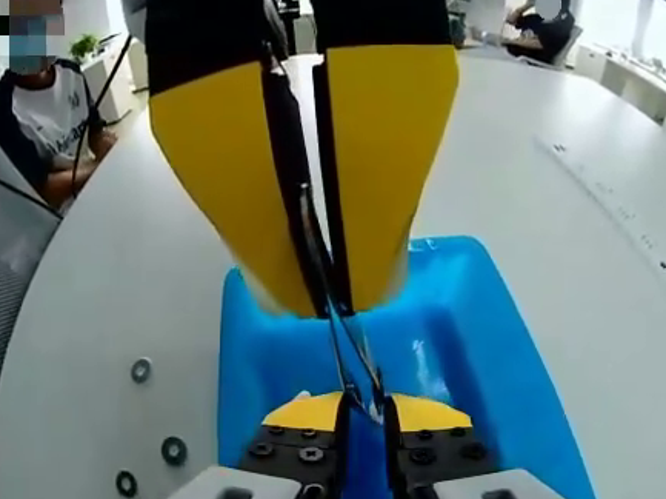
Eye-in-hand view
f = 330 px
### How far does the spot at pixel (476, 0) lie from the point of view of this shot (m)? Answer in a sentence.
The distance between the lens and the spot at pixel (476, 0) is 2.515 metres.

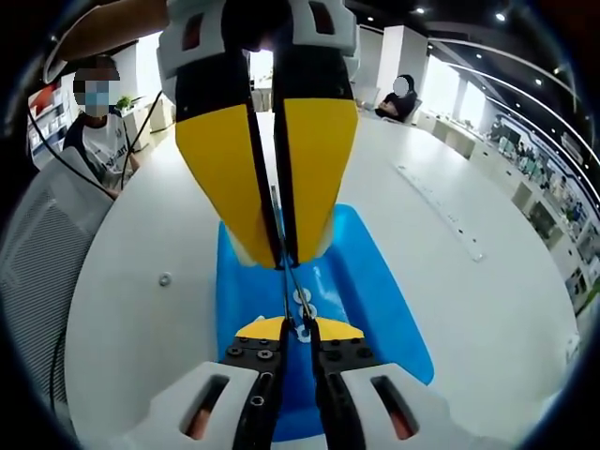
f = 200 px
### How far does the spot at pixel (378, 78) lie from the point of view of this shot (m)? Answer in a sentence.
The distance between the lens and the spot at pixel (378, 78) is 2.885 metres.

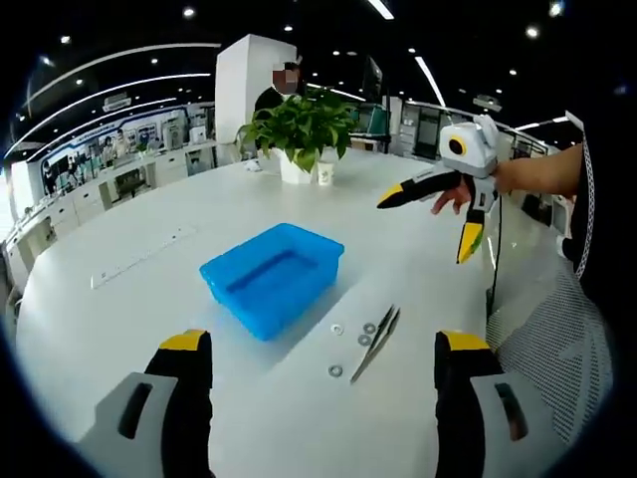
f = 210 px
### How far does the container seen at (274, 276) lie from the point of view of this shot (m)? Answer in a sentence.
The distance between the lens and the container seen at (274, 276) is 0.307 metres.

